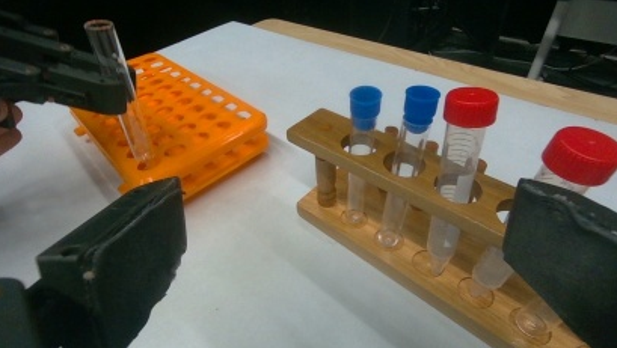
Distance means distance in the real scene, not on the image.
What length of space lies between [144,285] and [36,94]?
0.188 m

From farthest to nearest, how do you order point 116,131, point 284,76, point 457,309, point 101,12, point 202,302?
1. point 101,12
2. point 284,76
3. point 116,131
4. point 202,302
5. point 457,309

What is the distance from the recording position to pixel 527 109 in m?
0.352

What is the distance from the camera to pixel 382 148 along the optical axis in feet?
0.618

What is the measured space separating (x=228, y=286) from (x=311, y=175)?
123mm

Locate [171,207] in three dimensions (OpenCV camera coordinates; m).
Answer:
(-0.033, 0.008, 0.078)

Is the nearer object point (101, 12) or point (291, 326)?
point (291, 326)

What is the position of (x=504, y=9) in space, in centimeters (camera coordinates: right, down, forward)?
(85.3, -71.6, 140.4)

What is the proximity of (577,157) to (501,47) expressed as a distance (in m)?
2.178

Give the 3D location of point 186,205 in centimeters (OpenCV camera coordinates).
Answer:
(-10.6, 2.8, 28.6)

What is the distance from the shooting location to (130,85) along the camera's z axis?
8.33 inches

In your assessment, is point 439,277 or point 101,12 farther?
point 101,12

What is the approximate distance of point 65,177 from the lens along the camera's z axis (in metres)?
0.328

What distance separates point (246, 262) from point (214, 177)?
0.086 metres

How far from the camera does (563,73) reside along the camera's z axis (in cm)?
161.1

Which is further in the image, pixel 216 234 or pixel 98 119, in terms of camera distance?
pixel 98 119

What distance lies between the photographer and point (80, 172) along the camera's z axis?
1.087 ft

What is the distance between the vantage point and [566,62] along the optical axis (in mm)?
1666

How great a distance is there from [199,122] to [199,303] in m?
0.155

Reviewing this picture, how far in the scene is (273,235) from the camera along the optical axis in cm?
25.5

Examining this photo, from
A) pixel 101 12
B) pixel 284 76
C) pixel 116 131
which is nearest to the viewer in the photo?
pixel 116 131

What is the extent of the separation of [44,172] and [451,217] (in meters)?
0.385

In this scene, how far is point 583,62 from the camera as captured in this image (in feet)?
5.397
